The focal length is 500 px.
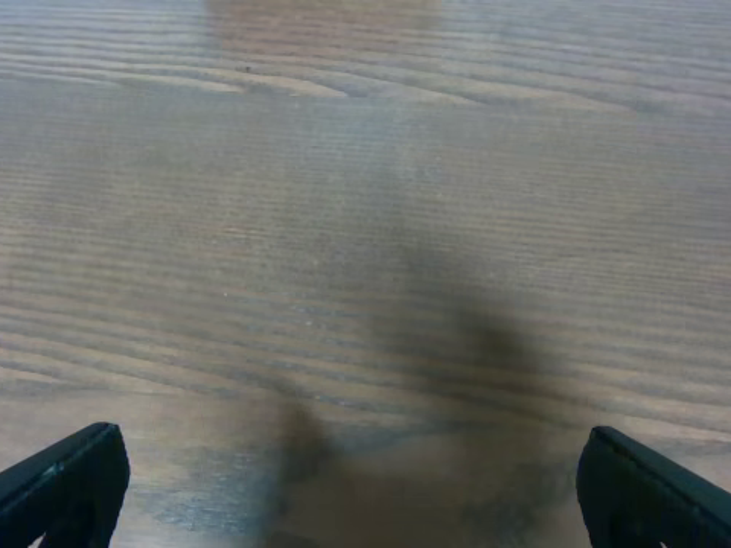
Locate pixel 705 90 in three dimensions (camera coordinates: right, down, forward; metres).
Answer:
(0.196, -0.106, 0.290)

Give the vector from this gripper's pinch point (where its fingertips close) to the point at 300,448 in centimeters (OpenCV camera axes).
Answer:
(-2.0, 3.0, 8.6)

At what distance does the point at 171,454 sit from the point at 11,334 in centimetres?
9.2

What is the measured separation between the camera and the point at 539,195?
0.247 m

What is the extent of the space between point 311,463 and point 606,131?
229mm

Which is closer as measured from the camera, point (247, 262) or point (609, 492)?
point (609, 492)

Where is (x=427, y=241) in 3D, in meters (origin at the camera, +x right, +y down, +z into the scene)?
(0.028, -0.015, 0.231)

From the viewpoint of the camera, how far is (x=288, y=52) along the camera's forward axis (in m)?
0.304

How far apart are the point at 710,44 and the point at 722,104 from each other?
0.056 metres

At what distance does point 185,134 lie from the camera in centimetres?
26.6

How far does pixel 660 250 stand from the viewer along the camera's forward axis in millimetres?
230

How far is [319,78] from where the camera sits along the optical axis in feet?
0.956

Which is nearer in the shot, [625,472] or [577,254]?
[625,472]

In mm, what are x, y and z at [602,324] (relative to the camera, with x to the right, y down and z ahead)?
(99, 21, 210)

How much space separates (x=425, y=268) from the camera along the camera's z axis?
223 millimetres

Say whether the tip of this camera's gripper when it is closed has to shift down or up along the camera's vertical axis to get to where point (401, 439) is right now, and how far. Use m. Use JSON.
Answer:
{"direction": "down", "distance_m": 0.027}

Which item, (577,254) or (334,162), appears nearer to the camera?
(577,254)

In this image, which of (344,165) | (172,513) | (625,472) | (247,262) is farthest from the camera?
(344,165)

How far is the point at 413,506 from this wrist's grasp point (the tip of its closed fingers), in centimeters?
9.3

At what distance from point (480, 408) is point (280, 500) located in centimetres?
8.1

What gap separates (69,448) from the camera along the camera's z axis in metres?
0.077

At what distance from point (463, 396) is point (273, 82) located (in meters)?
0.208

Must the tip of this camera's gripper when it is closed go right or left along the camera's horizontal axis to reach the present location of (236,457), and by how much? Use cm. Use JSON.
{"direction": "left", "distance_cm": 4.3}

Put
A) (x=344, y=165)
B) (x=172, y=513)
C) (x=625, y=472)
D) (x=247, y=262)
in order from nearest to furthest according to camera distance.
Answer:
(x=625, y=472), (x=172, y=513), (x=247, y=262), (x=344, y=165)

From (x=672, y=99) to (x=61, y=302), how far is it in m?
0.336

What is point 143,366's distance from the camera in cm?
19.7

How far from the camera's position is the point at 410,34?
0.315 metres
